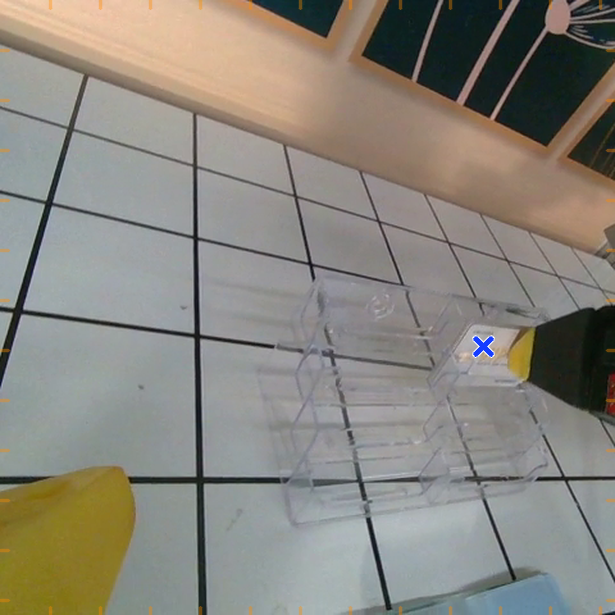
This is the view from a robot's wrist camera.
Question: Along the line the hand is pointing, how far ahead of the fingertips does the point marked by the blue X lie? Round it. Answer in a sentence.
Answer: Ignoring sideways offset, the point marked by the blue X is ahead of the fingertips along the gripper's pointing direction by 22 cm.

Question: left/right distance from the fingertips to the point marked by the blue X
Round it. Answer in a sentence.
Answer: Taken left-right from the claw, the point marked by the blue X is located 7 cm to the right.

